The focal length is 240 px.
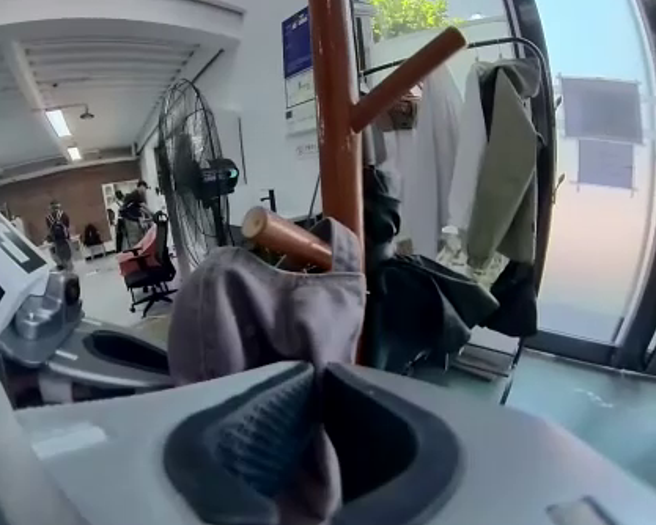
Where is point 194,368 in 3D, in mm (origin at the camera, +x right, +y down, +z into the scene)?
(-69, 56, 108)

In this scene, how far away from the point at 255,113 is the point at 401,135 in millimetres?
1257

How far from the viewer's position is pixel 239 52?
59.46 inches

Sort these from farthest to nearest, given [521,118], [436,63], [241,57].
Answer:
[241,57]
[521,118]
[436,63]

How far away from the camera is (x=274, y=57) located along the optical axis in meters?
1.306

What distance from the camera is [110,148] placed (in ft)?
10.632

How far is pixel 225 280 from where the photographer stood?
0.360ft

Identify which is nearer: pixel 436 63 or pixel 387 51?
pixel 436 63

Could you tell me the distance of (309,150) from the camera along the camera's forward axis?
1.378 m

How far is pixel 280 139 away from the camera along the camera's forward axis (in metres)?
1.503

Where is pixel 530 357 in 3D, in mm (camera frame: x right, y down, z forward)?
(1125, 543, 1050)

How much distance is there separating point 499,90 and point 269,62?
5.115 ft

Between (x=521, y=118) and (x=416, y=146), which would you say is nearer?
(x=521, y=118)

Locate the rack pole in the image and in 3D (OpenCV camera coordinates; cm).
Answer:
[328,51], at (0.1, -14.8, 13.1)

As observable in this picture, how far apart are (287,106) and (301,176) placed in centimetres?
49.9

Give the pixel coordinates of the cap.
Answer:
(263, 308)

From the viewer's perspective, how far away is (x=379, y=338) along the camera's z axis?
0.665 ft

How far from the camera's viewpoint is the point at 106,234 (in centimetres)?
361.9

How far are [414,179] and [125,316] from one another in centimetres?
299.5
